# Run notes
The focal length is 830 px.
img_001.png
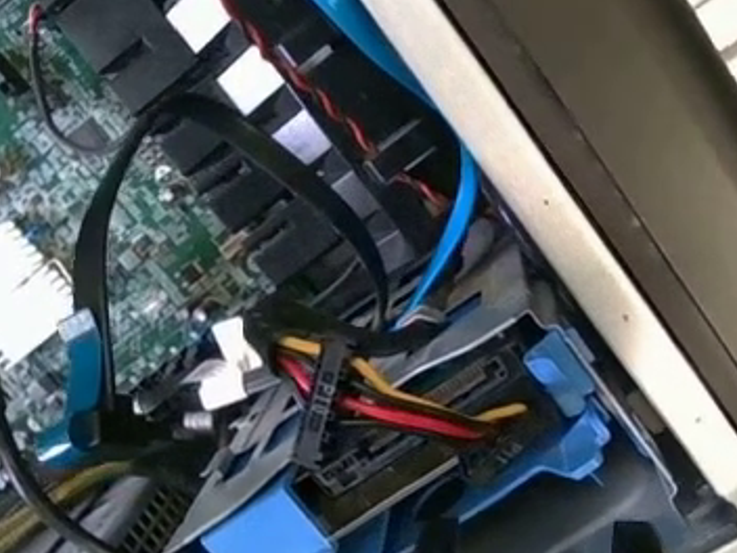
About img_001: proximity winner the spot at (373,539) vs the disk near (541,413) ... The disk near (541,413).
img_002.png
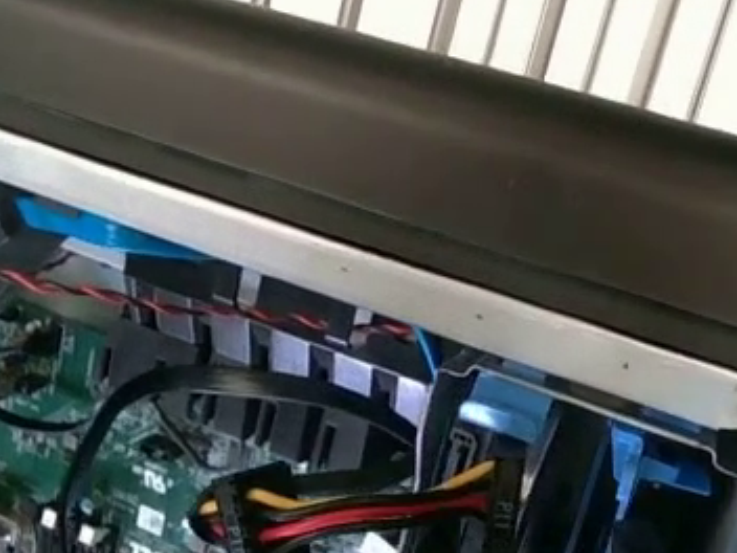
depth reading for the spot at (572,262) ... 14.0 cm.
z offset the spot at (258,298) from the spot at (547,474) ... 4.6 cm.
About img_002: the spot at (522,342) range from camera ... 14.6 cm.
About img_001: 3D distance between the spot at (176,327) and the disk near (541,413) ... 20.2 cm.
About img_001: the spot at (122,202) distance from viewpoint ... 32.4 cm.
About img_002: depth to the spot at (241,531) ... 15.0 cm.
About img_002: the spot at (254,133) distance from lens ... 16.1 cm.
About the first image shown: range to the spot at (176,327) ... 33.5 cm.
